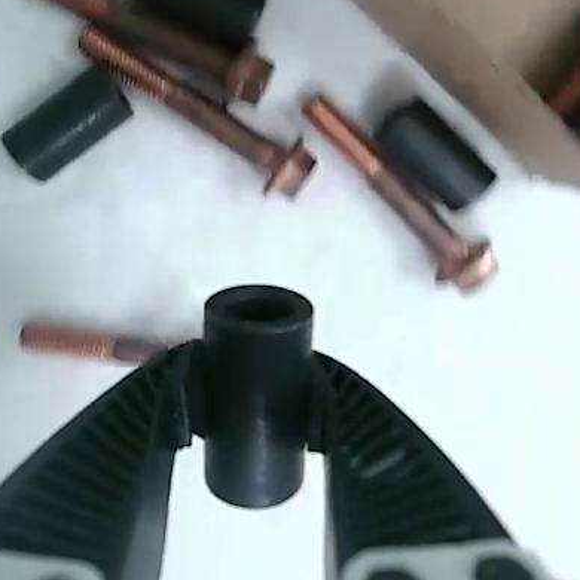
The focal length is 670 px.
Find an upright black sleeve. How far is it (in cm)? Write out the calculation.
Pixel: (256, 397)
Edges: (259, 286), (259, 507)
Size in pixels = 507 - 286 = 221 px
True size ≈ 4.4 cm
Distance = focal length * true size / size in pixels = 670 * 4.4 / 221 = 13.3 cm
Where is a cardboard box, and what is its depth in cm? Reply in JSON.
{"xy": [487, 20], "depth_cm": 18.8}
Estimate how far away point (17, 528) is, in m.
0.086
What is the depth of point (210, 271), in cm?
20.6
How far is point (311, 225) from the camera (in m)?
0.203
